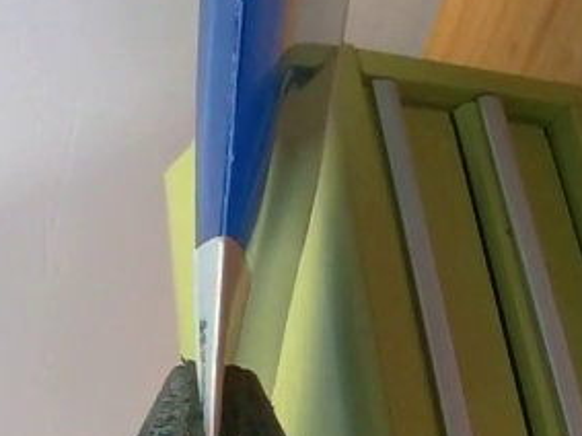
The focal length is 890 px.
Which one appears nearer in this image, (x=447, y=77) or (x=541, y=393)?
(x=541, y=393)

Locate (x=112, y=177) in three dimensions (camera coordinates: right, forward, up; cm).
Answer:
(-13.1, 64.4, 2.9)

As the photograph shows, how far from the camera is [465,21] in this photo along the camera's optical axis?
2.022ft

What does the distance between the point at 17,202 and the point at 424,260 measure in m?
0.346

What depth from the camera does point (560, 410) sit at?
396 mm

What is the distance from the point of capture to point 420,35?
0.662m

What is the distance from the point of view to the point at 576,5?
52.1 cm

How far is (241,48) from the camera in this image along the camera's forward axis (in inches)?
4.78

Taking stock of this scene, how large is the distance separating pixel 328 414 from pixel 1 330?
406 millimetres

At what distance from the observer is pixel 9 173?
2.022 feet

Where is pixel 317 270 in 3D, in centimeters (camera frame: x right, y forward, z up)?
(1.1, 38.2, -2.3)

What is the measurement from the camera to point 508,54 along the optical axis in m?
0.570

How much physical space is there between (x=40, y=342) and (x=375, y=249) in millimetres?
404

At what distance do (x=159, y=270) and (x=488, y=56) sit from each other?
0.294 metres

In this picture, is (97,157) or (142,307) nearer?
(97,157)

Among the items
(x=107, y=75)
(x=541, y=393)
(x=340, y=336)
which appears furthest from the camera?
(x=107, y=75)

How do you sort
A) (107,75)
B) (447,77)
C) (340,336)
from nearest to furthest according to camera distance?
(340,336), (447,77), (107,75)

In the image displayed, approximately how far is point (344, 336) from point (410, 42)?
353 mm

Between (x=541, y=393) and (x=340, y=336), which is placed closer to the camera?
(x=340, y=336)

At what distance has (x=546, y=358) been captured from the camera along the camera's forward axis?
407mm

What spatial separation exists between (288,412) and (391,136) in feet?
0.457

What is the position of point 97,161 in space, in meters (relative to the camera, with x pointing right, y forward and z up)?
(-0.139, 0.634, 0.040)

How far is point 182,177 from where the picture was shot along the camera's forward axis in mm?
503
